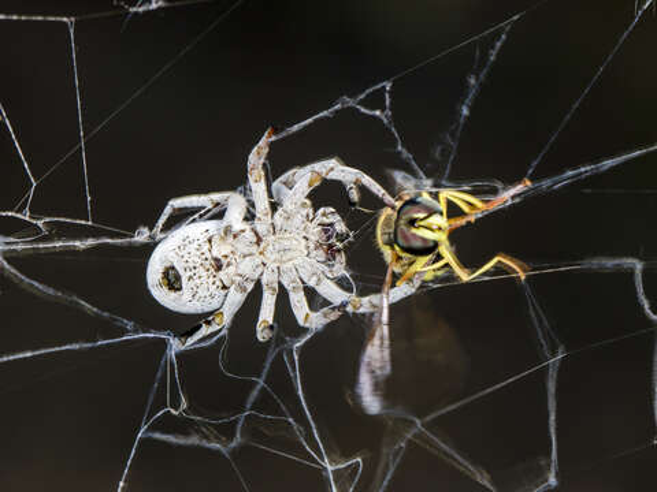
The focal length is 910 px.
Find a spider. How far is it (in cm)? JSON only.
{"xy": [262, 249], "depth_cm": 6.4}
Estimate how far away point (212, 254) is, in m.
0.062
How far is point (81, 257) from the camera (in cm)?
5.9
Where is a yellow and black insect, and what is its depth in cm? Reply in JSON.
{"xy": [418, 254], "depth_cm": 5.7}
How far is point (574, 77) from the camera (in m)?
0.060
